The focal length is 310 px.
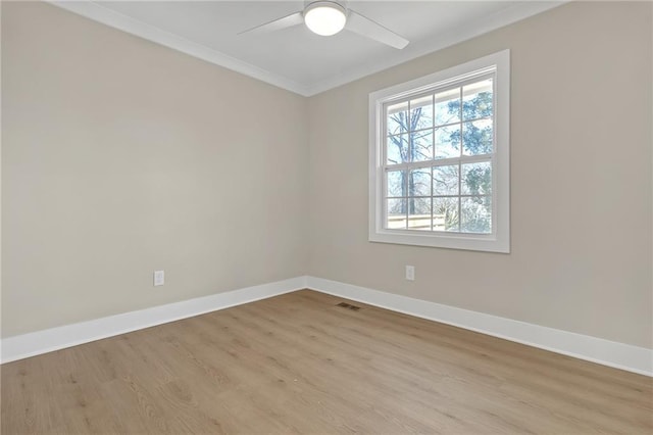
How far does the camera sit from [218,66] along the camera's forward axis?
3191 millimetres

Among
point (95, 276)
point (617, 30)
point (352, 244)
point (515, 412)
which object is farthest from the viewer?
point (352, 244)

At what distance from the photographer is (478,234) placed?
2691 millimetres

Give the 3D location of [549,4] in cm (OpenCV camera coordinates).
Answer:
(159, -152, 224)

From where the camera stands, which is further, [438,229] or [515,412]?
[438,229]

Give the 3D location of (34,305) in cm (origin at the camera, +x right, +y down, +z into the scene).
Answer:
(-205, 62, 220)

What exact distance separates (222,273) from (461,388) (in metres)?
2.40

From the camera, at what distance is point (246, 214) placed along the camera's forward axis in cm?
348

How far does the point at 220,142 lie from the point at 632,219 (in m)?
3.35

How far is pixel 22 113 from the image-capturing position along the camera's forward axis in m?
2.14

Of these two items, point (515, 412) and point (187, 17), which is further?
point (187, 17)

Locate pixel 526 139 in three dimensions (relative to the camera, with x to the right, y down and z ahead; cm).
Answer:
(151, -59, 238)

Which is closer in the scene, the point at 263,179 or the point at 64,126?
the point at 64,126

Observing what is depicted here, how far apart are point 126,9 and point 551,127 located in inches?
131

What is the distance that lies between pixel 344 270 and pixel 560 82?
8.51ft

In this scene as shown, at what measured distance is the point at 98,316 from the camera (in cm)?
248

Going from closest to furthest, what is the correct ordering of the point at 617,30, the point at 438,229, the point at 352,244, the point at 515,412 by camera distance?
the point at 515,412, the point at 617,30, the point at 438,229, the point at 352,244

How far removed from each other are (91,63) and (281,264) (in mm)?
2581

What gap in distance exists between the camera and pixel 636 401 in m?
1.65

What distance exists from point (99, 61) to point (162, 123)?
601mm

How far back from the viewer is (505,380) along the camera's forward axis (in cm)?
187

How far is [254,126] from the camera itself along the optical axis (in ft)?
11.6

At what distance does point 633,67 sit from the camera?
1.96m
